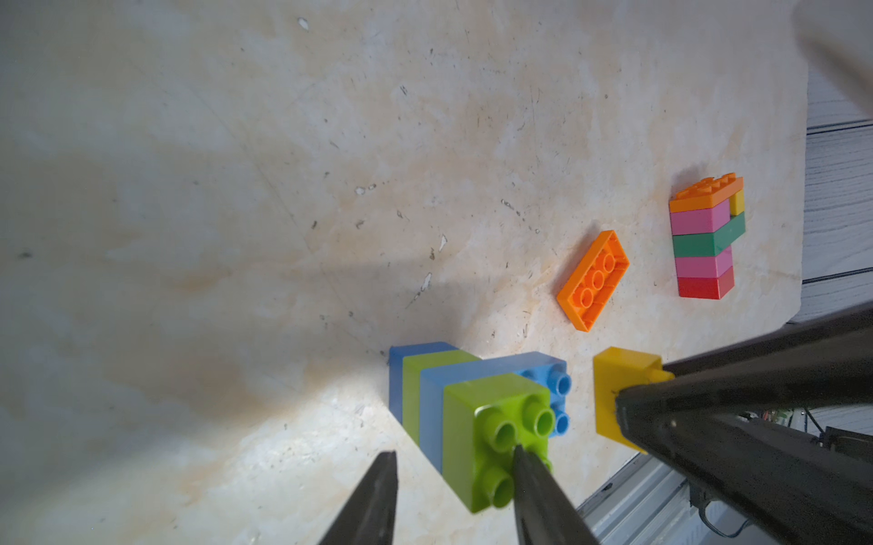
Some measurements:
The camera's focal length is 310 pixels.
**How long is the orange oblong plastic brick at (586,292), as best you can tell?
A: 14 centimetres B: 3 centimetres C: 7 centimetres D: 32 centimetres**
C: 7 centimetres

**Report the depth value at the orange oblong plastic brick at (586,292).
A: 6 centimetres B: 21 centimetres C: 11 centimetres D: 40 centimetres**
B: 21 centimetres

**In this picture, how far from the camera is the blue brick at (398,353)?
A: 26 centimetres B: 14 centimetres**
B: 14 centimetres

